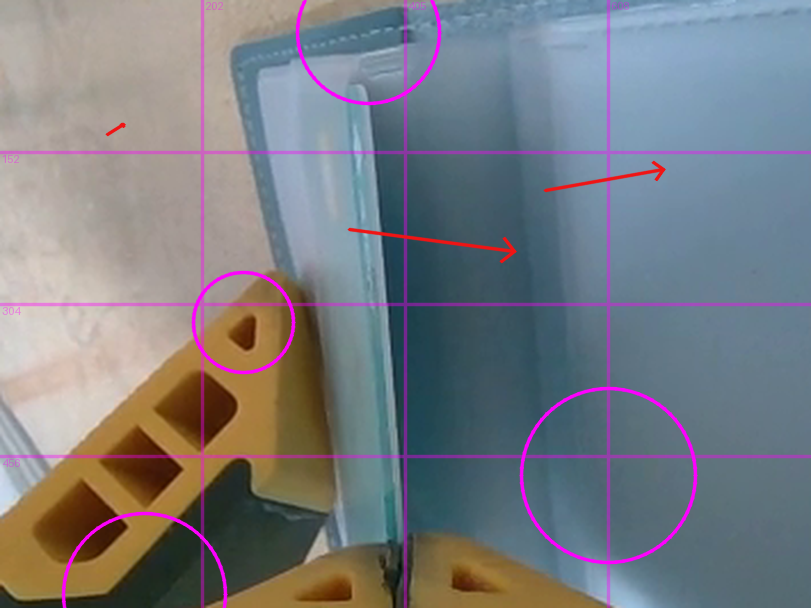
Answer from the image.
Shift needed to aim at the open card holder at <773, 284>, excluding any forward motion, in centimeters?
right by 3.3; up by 3.4
